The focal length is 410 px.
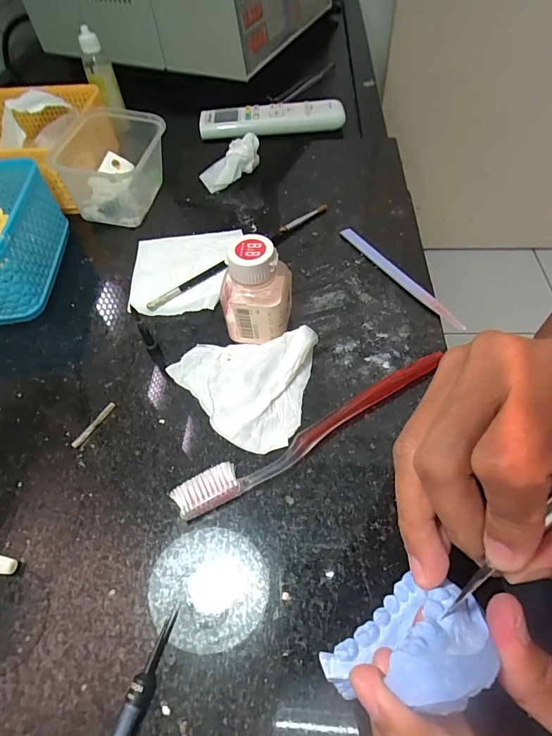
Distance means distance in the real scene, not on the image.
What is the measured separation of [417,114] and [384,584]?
1.22m

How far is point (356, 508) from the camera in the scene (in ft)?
0.74

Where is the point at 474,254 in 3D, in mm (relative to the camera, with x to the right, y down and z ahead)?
(707, -405, 1449)

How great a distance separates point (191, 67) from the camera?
1.729ft

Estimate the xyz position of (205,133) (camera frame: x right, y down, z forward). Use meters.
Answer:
(-0.086, -0.287, 0.496)

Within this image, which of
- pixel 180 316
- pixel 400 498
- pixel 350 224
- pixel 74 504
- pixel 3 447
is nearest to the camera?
pixel 400 498

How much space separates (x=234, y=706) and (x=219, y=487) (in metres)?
0.10

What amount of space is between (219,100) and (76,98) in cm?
27.2

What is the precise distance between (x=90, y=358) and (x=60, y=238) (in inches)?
5.31

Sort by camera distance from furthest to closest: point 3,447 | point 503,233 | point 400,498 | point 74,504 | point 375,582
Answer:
1. point 503,233
2. point 3,447
3. point 74,504
4. point 375,582
5. point 400,498

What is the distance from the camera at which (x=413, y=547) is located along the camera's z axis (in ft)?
0.50

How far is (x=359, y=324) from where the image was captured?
29.9 cm

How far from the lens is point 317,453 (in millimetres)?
244

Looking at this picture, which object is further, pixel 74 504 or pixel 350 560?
pixel 74 504

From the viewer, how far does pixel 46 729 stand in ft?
0.59

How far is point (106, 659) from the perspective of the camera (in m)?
0.19

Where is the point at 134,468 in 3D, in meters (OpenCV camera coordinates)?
(-0.085, 0.061, 0.245)

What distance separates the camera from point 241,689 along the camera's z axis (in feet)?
0.60

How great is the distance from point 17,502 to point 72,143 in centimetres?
31.6

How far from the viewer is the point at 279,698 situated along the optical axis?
180 millimetres

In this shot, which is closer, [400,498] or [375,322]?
[400,498]

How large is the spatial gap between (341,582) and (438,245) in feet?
4.76
